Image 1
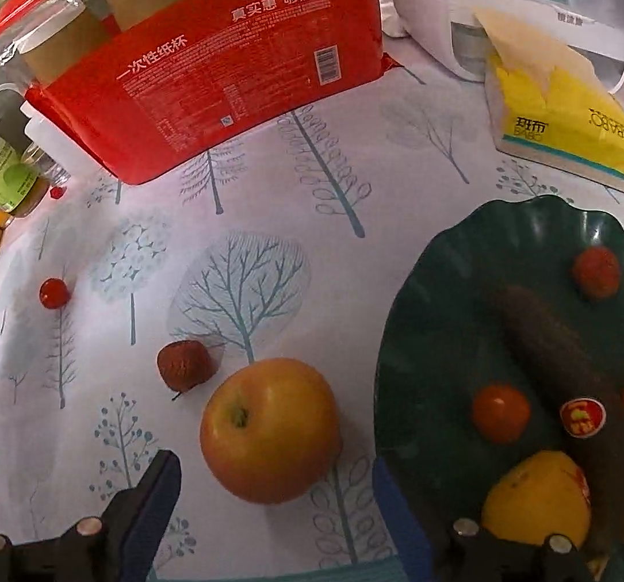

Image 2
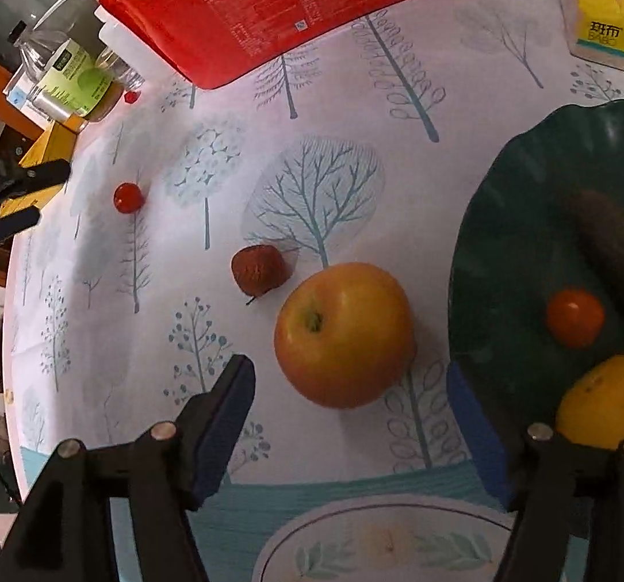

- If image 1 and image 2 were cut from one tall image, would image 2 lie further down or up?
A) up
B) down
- B) down
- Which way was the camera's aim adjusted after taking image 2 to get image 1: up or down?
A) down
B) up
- B) up
